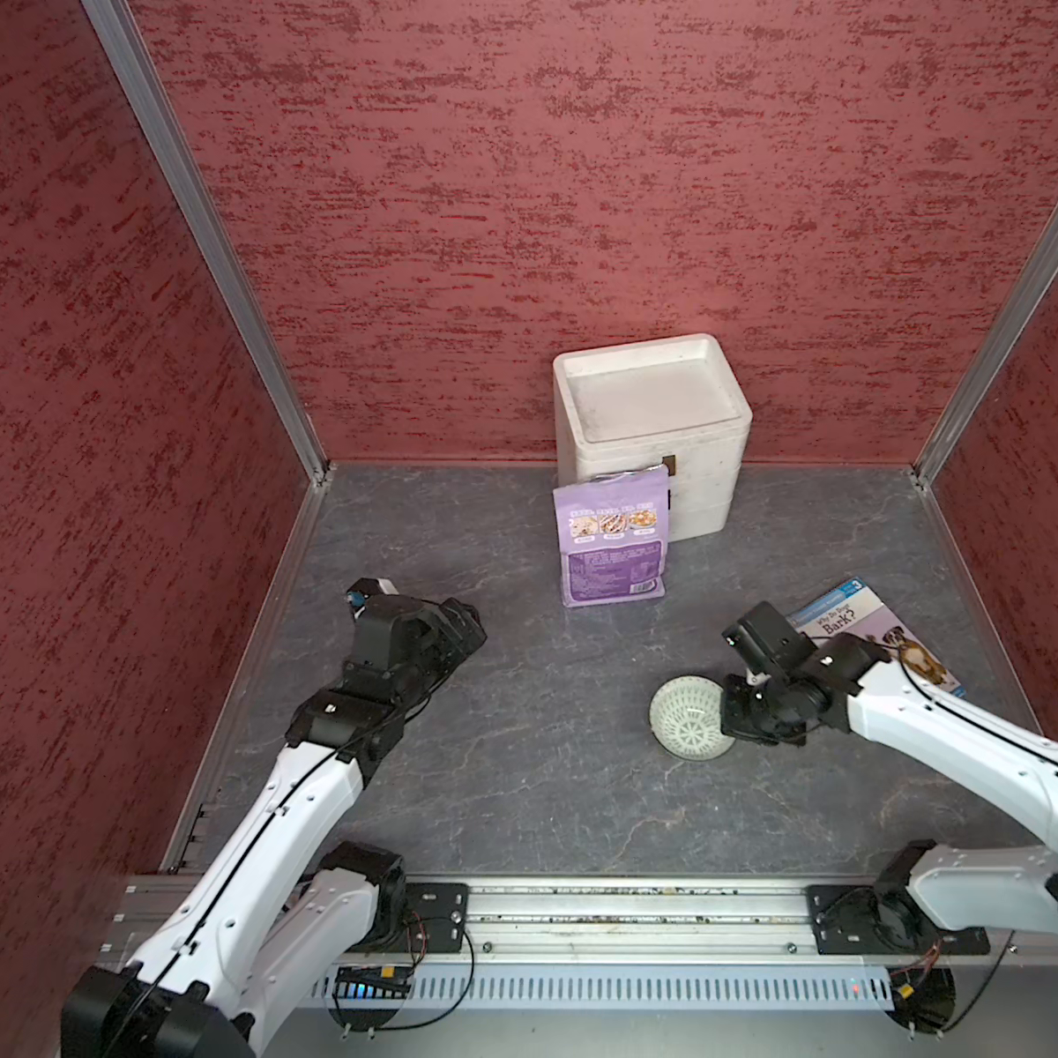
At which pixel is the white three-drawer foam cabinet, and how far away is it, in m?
(684, 406), 0.989 m
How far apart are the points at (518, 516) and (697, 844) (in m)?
0.609
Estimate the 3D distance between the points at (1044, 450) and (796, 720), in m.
0.626
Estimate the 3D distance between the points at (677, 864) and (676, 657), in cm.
28.9
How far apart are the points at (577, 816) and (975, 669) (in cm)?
64.5
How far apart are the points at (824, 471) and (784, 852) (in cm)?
70.0
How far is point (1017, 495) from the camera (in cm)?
101.2
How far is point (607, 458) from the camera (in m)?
0.932
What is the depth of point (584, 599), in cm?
101.6
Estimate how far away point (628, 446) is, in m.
0.920
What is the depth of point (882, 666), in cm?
57.5
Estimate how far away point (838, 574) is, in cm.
108.2
